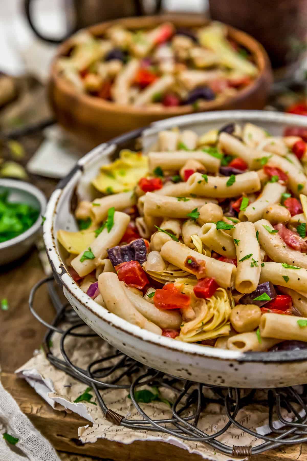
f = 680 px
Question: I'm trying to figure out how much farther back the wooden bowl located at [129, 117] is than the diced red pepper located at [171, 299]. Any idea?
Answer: 13.7 cm

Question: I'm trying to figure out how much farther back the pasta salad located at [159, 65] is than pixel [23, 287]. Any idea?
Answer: 10.9 cm

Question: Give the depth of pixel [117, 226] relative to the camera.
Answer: 38.4 cm

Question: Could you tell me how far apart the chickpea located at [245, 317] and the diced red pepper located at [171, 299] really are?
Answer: 3.9 cm

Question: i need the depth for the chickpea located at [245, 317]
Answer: 33.6 cm

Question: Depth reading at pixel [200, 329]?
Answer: 33.5 cm

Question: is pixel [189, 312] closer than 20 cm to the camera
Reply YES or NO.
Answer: NO

